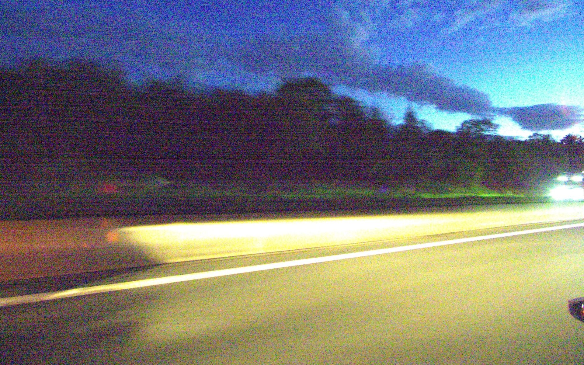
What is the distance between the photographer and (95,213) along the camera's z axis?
217 inches

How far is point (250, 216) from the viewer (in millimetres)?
6656

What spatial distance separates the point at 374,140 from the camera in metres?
46.2

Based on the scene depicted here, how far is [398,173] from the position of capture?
44.2 metres

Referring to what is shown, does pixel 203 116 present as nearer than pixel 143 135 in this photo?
No

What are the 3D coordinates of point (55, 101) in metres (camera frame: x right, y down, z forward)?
(-20.05, -6.76, 25.19)

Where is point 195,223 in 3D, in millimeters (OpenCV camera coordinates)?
(-1983, 751, 5994)

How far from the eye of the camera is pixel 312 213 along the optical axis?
7.51m

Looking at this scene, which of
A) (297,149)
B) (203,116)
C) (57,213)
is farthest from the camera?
(297,149)

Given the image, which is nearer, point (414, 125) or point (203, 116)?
point (203, 116)

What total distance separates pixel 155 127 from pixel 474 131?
6962cm

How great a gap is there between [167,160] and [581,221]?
28.8m

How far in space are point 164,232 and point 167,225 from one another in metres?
0.14

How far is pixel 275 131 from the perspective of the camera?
3399cm

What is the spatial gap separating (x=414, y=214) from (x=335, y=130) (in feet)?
111

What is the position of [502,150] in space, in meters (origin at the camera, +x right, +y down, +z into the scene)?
(40.47, -6.32, 58.09)

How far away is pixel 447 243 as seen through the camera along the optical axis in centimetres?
790

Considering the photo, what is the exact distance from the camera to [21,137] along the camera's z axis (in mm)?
21346

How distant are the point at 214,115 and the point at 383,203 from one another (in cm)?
2476

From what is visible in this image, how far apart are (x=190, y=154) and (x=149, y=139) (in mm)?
3582

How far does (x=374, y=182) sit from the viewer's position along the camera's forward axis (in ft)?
134

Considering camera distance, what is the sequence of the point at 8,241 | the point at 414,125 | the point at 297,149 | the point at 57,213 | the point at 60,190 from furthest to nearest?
the point at 414,125, the point at 297,149, the point at 60,190, the point at 57,213, the point at 8,241
